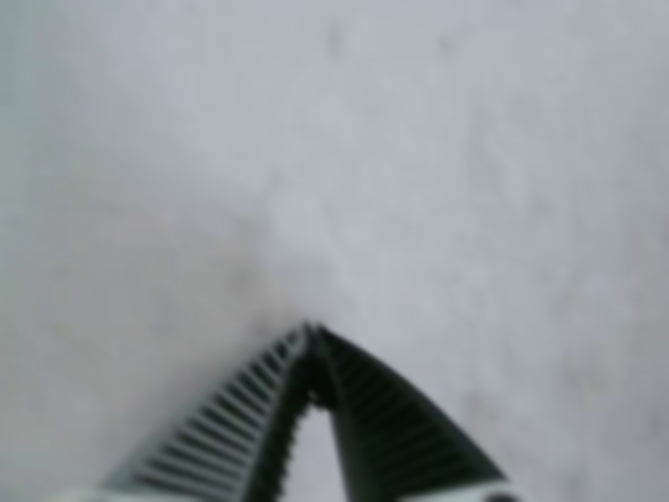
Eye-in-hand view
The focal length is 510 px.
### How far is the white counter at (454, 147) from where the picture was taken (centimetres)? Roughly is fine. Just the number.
13

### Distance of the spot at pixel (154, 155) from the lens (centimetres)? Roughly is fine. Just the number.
14

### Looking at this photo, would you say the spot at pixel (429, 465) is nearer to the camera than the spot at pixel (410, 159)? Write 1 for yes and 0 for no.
1

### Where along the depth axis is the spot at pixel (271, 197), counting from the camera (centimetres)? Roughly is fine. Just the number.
14

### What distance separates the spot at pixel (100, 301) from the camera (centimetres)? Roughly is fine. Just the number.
14

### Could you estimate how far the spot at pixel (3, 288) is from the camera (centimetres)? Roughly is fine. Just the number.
14

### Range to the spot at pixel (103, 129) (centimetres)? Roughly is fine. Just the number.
14

